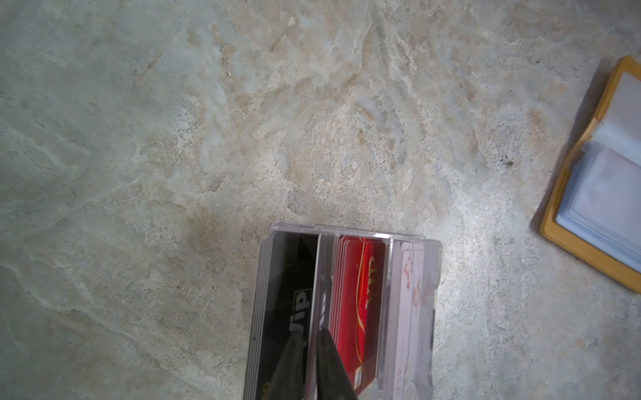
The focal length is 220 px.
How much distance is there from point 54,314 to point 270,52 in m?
0.25

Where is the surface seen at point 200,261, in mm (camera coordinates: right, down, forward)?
(-83, 34, 172)

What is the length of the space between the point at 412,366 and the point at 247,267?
13.0 cm

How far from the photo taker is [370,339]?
13.5 cm

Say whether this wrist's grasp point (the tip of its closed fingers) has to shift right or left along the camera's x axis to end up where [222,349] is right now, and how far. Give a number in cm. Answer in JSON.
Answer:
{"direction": "left", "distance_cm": 6.4}

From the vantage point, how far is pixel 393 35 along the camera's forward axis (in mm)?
188

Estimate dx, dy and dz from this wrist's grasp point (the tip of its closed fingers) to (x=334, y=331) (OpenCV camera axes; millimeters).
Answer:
(14, 6, 20)

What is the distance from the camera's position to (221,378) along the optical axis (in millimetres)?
168

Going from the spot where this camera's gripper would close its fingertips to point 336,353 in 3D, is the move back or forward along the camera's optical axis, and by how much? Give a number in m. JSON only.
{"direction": "back", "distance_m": 0.018}

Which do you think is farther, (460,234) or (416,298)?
(460,234)

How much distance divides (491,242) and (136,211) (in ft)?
0.93

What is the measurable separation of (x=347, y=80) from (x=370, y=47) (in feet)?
0.11

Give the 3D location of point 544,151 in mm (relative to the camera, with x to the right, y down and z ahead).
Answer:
(198, -49, 188)

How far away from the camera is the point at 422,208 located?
18.1cm

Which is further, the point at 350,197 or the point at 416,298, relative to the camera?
the point at 350,197

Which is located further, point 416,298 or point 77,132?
point 77,132

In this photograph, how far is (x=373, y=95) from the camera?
0.18 metres

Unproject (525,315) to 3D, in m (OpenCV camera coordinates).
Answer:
(0.177, 0.077, 0.181)

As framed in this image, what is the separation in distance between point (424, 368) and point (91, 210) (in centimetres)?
27.4

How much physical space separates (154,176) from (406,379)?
0.724 ft

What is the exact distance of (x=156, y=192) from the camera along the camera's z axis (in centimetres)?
17.3

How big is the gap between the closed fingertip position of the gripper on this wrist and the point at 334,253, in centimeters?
4.1

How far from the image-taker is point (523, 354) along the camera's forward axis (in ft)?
0.59

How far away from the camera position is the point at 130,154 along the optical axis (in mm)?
174

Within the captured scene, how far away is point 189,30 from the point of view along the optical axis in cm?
18.1
